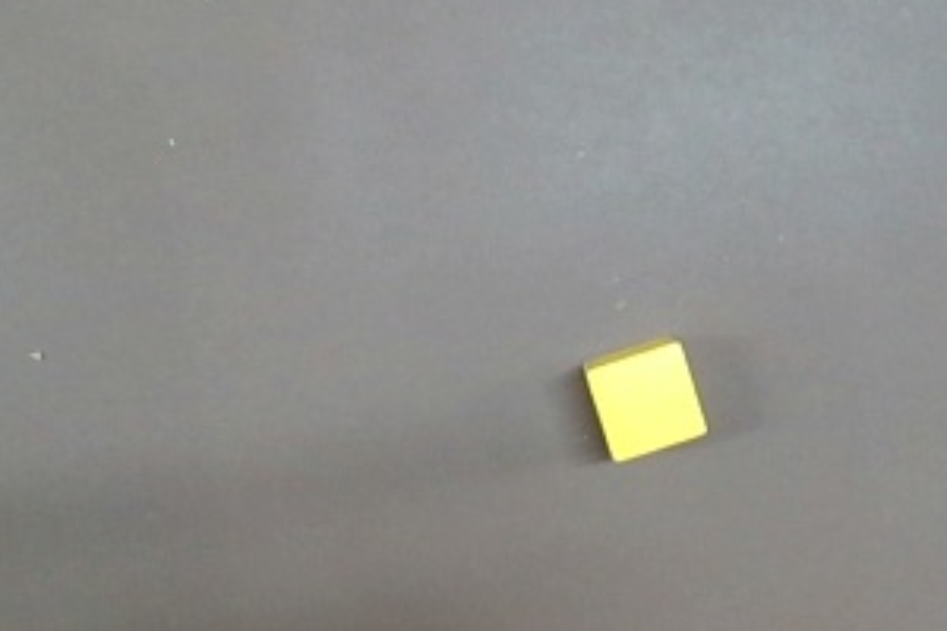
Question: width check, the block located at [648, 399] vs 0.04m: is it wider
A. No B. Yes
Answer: B. Yes

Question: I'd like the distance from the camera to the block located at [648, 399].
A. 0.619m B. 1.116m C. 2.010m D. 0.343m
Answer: A. 0.619m

